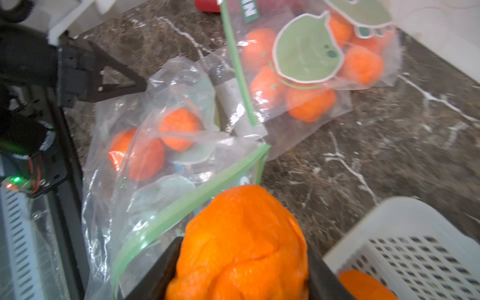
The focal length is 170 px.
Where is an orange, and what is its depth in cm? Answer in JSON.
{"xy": [241, 239], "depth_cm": 6.9}
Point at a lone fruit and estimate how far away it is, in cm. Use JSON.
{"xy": [364, 284], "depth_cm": 19.4}
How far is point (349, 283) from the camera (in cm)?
19.7
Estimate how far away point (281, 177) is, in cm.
28.1
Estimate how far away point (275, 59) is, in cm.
25.9
